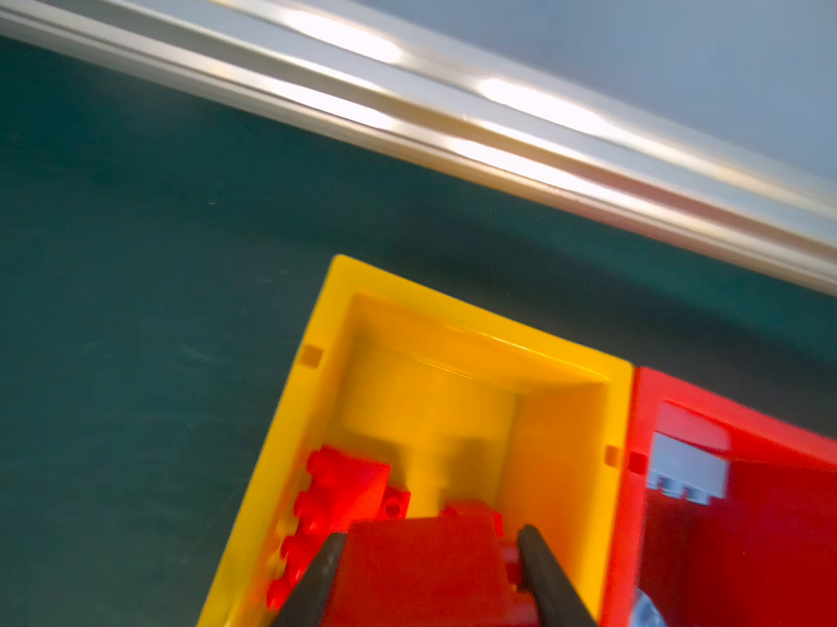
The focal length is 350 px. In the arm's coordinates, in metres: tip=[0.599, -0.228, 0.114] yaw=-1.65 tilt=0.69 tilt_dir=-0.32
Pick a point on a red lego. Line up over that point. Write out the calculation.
Red lego: pixel (418, 570)
Spot straight below the gripper: (420, 540)
Gap right in the picture: about -0.004 m
Gap up in the picture: about 0.001 m
Picture right, in the arm's axes = (cos(yaw), sin(yaw)) = (cos(-1.65), sin(-1.65)) = (-0.079, -0.997)
Picture up, in the arm's axes = (-sin(yaw), cos(yaw)) = (0.997, -0.079)
Move = gap right * picture right + gap up * picture up = -0.004 * (-0.079, -0.997) + 0.001 * (0.997, -0.079) = (0.001, 0.004) m
New position = tip + move = (0.599, -0.228) + (0.001, 0.004) = (0.600, -0.224) m
Distance to move = sqrt(0.001^2 + 0.004^2) = 0.004 m
Lined up before the move (within 0.02 m)? 0.004 < 0.02, so yes
